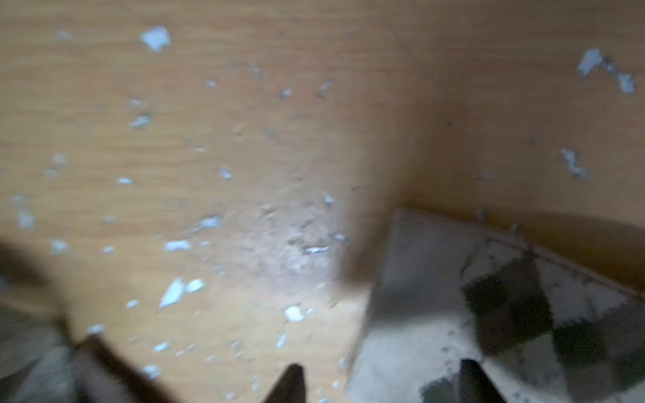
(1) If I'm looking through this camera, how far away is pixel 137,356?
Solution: Somewhere near 151 millimeters.
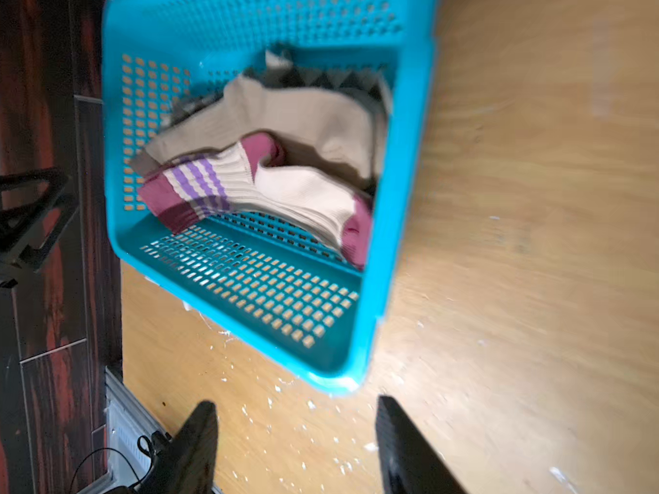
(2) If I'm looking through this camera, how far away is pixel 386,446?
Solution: Somewhere near 84 millimeters.
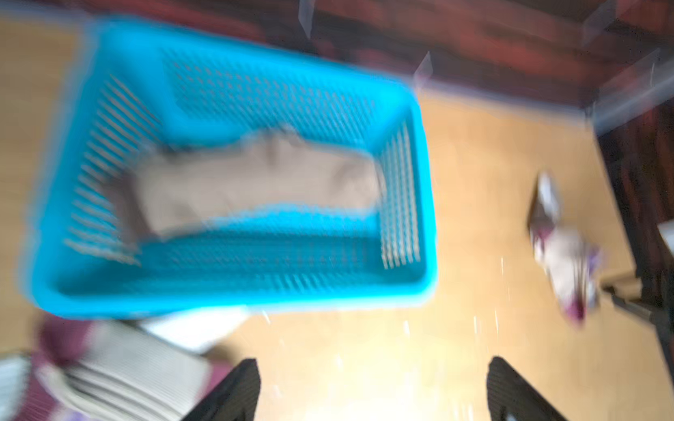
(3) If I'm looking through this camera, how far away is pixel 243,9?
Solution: Somewhere near 399 millimeters.
